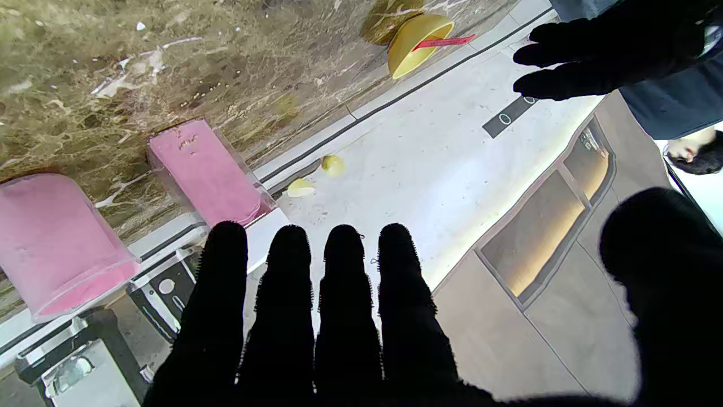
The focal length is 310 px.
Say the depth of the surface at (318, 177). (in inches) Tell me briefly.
Measured from the camera, the surface at (318, 177) is 21.4 in away.
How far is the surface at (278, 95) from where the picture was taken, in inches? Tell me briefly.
The camera sees the surface at (278, 95) at a depth of 13.0 in.
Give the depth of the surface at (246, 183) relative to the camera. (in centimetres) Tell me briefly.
The surface at (246, 183) is at a depth of 26.7 cm.
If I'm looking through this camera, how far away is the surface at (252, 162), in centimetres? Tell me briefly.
The z-distance from the camera to the surface at (252, 162) is 47.1 cm.
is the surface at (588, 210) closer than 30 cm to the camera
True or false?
False
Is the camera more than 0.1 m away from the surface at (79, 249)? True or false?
True
